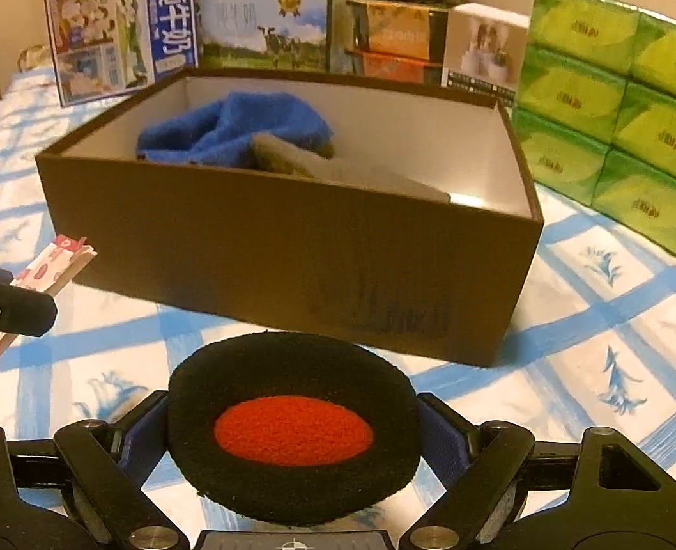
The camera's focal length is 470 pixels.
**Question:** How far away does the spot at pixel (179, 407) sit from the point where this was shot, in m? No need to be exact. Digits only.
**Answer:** 0.13

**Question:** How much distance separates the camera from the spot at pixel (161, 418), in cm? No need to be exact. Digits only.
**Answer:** 12

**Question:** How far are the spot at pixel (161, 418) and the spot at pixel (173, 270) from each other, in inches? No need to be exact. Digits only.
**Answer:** 9

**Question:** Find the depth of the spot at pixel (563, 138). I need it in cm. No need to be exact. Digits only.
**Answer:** 51

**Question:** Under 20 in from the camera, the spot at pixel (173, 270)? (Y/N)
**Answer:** Y.

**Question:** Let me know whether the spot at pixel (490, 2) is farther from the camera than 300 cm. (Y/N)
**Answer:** N.

